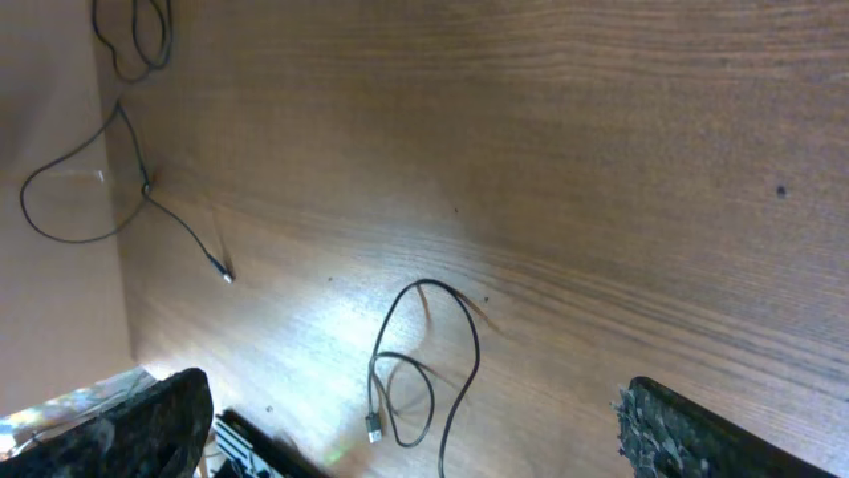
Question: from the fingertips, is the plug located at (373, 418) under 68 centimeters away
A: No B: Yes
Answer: B

